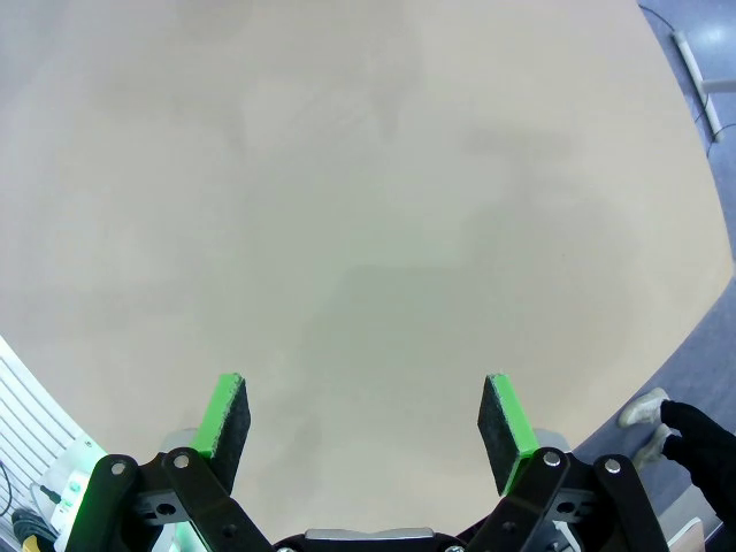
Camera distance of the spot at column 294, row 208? 25.6 cm.
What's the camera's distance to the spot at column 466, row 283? 28.9 cm.
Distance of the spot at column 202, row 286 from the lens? 25.9 cm.
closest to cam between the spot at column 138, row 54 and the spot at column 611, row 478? The spot at column 611, row 478.
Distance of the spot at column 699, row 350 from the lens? 153.6 cm.
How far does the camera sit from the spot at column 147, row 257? 24.7 cm.
